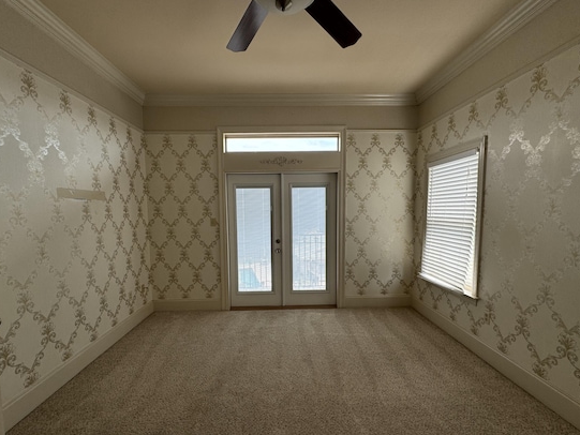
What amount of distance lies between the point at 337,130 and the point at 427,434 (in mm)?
3319

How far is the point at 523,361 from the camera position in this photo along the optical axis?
2.18m

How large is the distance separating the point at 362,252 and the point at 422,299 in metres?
0.95

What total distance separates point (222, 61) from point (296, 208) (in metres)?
1.95

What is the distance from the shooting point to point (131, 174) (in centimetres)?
344

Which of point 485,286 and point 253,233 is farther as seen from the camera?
point 253,233

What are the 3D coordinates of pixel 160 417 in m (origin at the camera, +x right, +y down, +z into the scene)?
(-0.87, 1.34, 1.87)

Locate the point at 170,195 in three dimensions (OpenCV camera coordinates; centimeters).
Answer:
(-158, -28, 385)

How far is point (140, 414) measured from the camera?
1902 millimetres

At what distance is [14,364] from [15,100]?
1.77 meters

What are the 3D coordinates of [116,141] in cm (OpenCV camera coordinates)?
(-189, -82, 318)

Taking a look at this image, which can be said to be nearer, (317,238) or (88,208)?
(88,208)

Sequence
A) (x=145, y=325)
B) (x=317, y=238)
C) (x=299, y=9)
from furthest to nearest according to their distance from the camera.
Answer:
(x=317, y=238)
(x=145, y=325)
(x=299, y=9)

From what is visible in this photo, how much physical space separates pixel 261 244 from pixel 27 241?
2517 millimetres

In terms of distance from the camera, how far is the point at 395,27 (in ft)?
8.09

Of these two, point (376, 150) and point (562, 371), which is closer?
point (562, 371)

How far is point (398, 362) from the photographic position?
2559 millimetres

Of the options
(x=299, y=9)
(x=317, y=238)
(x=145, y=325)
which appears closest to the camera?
(x=299, y=9)

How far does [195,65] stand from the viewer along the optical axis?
302 cm

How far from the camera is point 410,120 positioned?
398 centimetres

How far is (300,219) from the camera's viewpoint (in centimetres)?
406

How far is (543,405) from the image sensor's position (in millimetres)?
1987

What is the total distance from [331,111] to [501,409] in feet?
11.4
